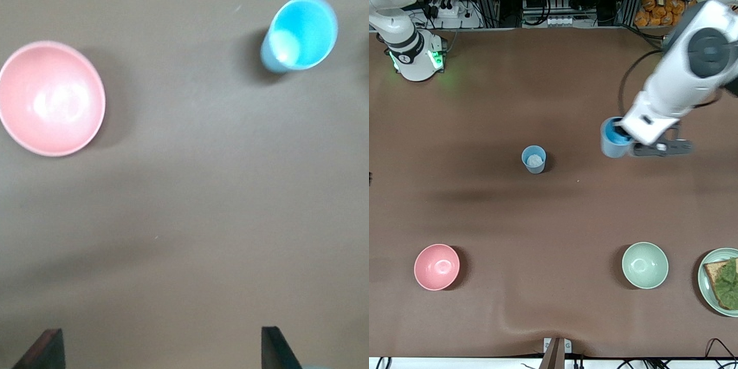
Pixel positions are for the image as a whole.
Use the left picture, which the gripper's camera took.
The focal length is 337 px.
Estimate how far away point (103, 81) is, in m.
0.461
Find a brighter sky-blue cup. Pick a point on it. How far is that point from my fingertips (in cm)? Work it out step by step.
Where the fingertips would meet: at (164, 331), depth: about 16.4 cm
Brighter sky-blue cup: at (299, 34), depth: about 44.4 cm
Forward = object depth - fingertip depth = 44.4 - 16.4 = 28.0 cm
Right of the fingertips: about 16.1 cm
Down from the fingertips: about -29.4 cm
Total distance = sqrt(forward^2 + right^2 + down^2) = sqrt(28.0^2 + 16.1^2 + (-29.4)^2) = 43.7 cm
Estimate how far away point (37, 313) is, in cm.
53.1
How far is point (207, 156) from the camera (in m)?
0.487
